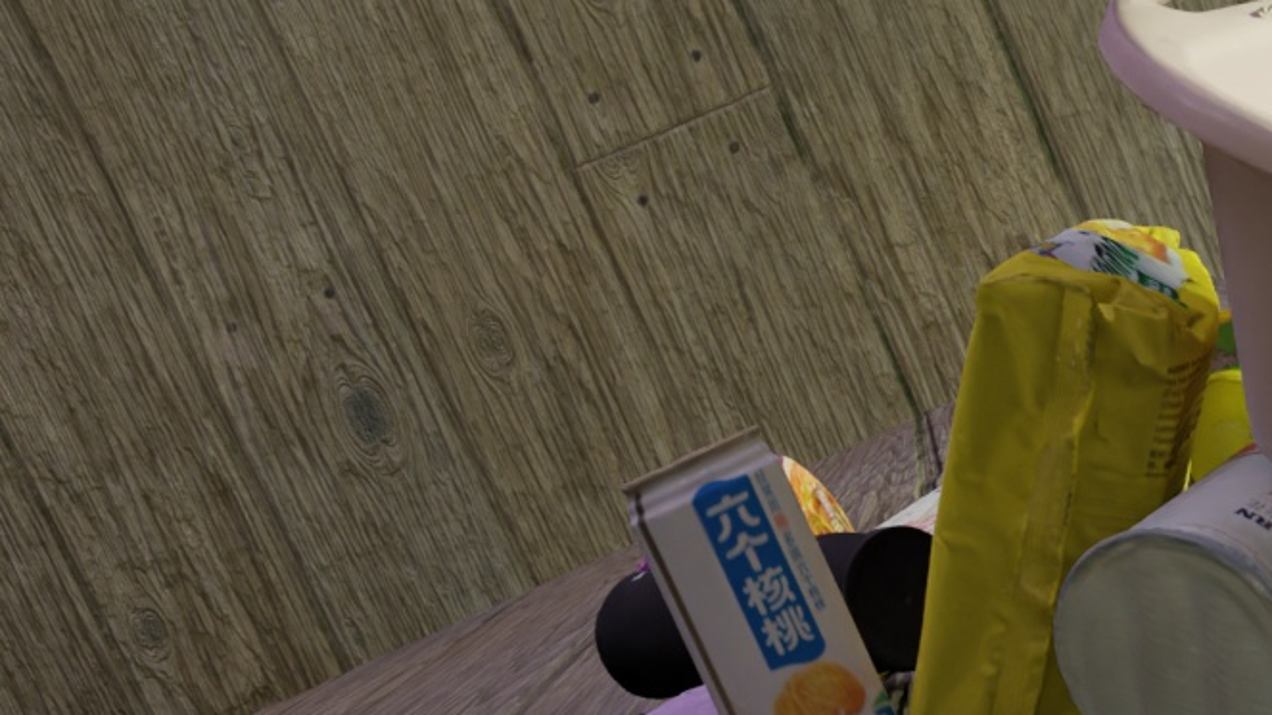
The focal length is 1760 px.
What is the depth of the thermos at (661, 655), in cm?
80.8
